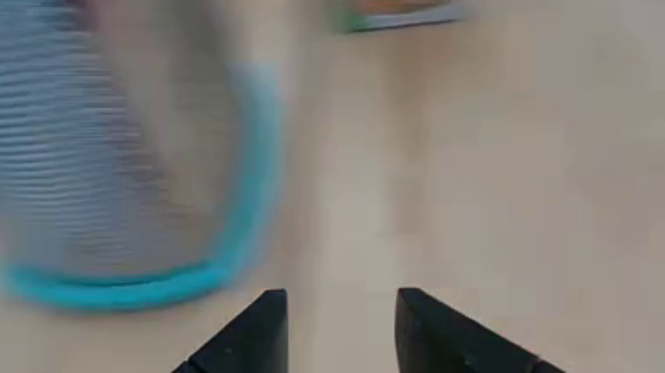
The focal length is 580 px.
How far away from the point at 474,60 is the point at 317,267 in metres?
0.154

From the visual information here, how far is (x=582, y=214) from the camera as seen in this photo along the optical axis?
9.80 inches

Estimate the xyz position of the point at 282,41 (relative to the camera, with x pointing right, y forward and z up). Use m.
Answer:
(-0.030, 0.338, 0.085)

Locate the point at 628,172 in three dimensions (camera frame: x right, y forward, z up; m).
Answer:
(0.129, 0.263, 0.006)

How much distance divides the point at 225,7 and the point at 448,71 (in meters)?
0.150

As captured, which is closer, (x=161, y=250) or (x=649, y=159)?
(x=161, y=250)

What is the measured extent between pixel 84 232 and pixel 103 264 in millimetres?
17

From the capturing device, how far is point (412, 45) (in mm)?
329

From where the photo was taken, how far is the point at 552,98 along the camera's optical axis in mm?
296

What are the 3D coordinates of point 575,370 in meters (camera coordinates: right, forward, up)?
(0.085, 0.205, -0.065)

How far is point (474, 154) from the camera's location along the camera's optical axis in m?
0.273

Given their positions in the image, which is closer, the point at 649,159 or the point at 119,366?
the point at 119,366

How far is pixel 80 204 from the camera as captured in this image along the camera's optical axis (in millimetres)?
189

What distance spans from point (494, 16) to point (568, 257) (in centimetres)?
16.6

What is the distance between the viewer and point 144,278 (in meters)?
0.216

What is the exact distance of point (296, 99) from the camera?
0.304 m

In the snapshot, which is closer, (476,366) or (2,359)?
(476,366)

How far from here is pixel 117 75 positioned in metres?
0.165

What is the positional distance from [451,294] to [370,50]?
0.521ft

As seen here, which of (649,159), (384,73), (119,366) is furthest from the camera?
(384,73)

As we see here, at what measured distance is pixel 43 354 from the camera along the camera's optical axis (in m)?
0.213

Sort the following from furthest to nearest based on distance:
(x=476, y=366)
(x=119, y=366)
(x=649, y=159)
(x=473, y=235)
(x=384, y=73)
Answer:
(x=384, y=73)
(x=649, y=159)
(x=473, y=235)
(x=119, y=366)
(x=476, y=366)

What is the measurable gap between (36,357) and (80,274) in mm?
38
